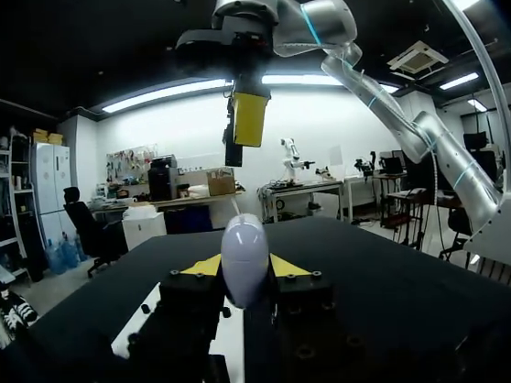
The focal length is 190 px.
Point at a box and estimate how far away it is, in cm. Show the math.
Position in the image: (222, 177)
Edge pixels: (219, 168), (222, 194)
Size in the image = sqrt((222 - 219)^2 + (194 - 168)^2) = 26 px
True size ≈ 34.3 cm
Depth = focal length * true size / size in the image = 190 * 34.3 / 26 = 250.7 cm
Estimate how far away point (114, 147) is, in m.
3.018
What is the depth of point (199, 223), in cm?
282.0
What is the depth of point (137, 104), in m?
3.007
